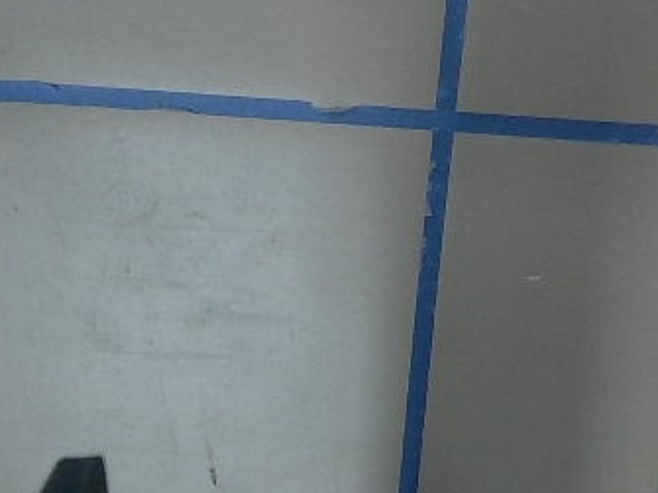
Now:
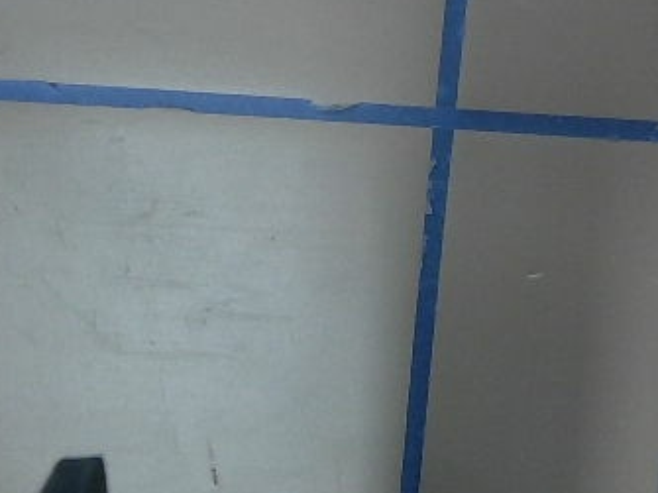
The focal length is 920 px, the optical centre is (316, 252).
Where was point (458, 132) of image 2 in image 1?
[458, 135]
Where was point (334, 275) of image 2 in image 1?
[334, 277]
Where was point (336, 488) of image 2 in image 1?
[335, 488]
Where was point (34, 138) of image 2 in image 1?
[35, 138]
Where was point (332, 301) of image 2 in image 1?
[332, 302]
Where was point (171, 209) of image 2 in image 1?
[172, 210]
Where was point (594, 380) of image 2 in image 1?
[592, 382]
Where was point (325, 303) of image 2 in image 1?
[324, 304]
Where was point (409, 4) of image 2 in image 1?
[410, 7]
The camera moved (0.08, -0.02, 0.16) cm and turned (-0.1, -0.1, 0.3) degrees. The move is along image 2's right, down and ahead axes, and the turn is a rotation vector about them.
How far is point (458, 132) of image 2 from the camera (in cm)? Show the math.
Match in image 1: (458, 135)
Lens distortion: small
Corrected for the turn = (458, 135) rotated by (0.1, 0.1, -0.3) degrees = (459, 133)
Disparity in x = 459 - 458 = 1 px, too small to triangulate
Estimated depth ≈ 43.8 cm
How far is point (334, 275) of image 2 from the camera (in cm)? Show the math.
Match in image 1: (334, 277)
Lens distortion: small
Corrected for the turn = (334, 277) rotated by (0.1, 0.1, -0.3) degrees = (336, 275)
Disparity in x = 336 - 334 = 2 px, too small to triangulate
Estimated depth ≈ 45.6 cm
